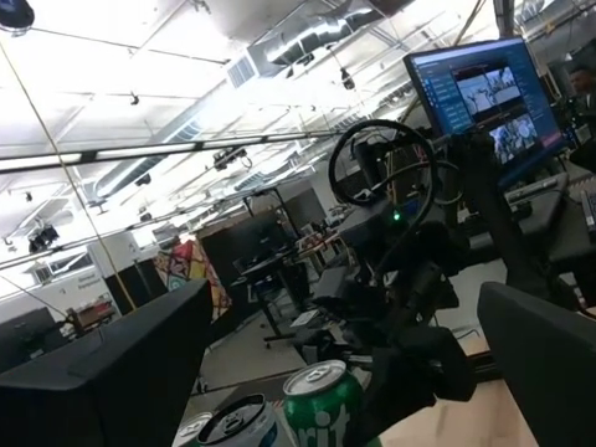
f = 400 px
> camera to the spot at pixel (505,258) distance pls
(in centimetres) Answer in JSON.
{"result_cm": 63.5}
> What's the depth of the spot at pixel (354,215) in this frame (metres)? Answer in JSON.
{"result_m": 0.415}
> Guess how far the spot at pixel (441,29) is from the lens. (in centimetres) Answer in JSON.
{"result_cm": 481.5}
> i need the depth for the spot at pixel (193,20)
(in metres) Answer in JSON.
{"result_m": 3.284}
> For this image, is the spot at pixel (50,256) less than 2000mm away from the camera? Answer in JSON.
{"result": false}
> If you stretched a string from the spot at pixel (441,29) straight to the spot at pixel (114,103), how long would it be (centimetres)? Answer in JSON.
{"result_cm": 380.4}
